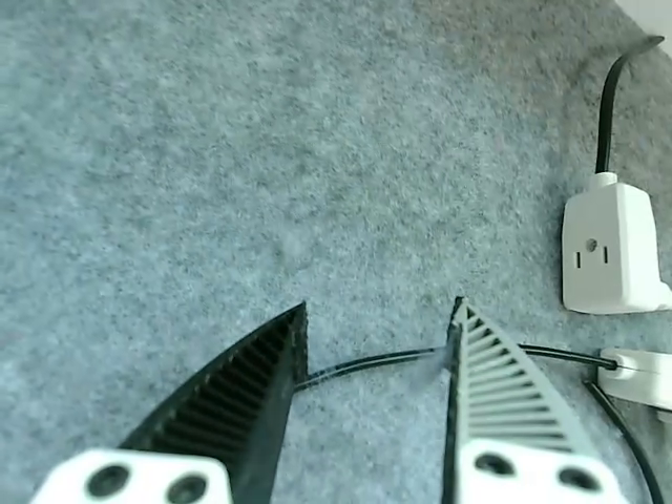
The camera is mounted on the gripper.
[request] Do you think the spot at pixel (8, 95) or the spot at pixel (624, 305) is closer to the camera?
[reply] the spot at pixel (8, 95)
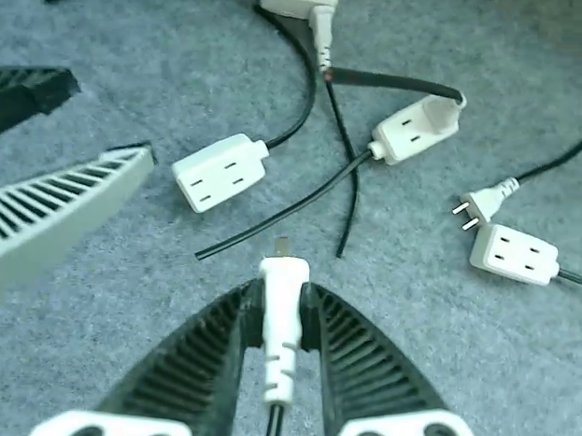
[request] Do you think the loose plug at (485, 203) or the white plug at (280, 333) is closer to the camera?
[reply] the white plug
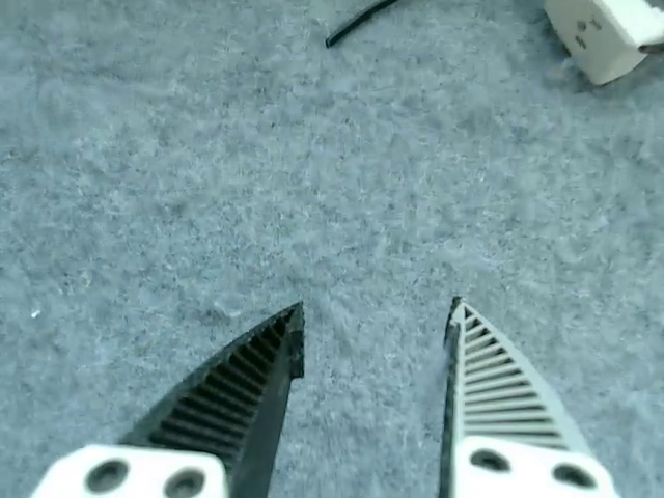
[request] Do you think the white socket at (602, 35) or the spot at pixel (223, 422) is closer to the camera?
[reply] the spot at pixel (223, 422)
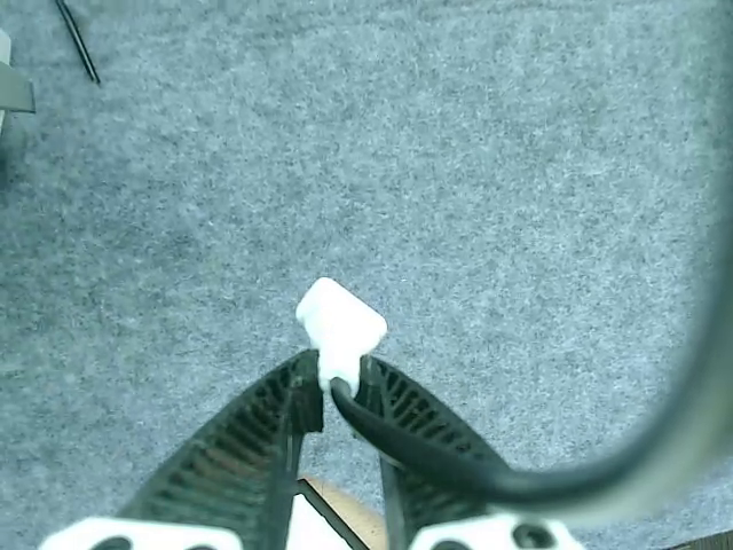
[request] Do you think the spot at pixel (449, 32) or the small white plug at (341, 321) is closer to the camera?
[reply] the small white plug at (341, 321)
